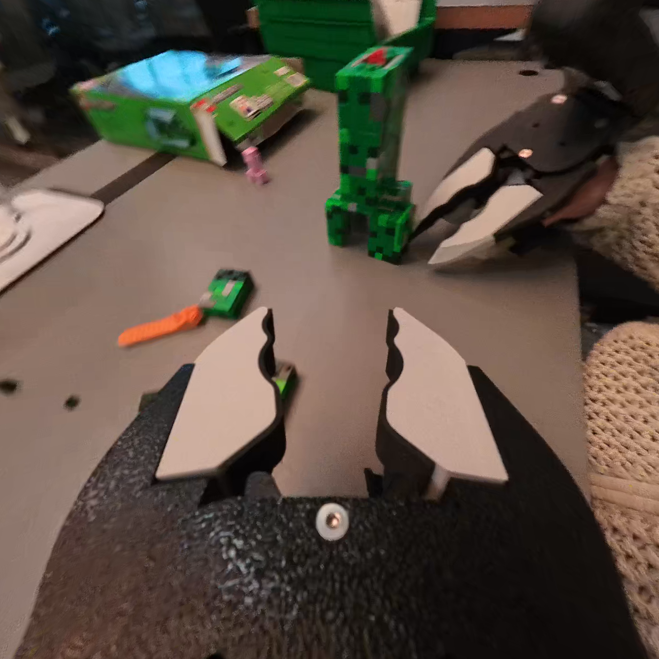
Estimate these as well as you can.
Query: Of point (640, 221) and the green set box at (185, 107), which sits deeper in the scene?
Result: The green set box at (185, 107) is further away.
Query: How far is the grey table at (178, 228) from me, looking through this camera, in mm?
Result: It's roughly 341 mm from the lens.
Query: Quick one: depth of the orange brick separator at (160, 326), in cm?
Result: About 24.7 cm from the camera.
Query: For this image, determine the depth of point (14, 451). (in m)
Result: Maybe 0.200 m.
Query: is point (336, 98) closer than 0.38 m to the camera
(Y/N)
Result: N
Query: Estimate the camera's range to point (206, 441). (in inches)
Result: Close to 2.6 in.
